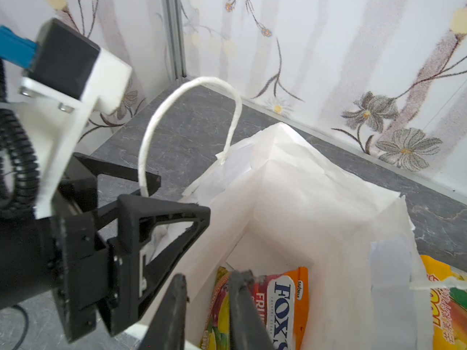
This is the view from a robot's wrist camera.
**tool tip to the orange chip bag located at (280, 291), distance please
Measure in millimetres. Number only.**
270

